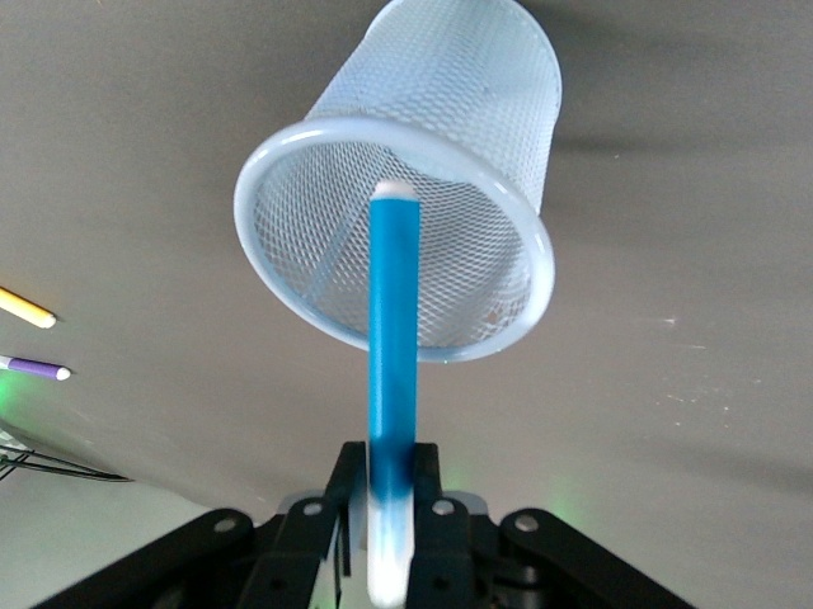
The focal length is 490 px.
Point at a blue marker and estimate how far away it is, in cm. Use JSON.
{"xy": [394, 206], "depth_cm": 13.2}
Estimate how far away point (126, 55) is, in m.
0.229
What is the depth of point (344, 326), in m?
0.166
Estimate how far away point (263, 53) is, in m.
0.208
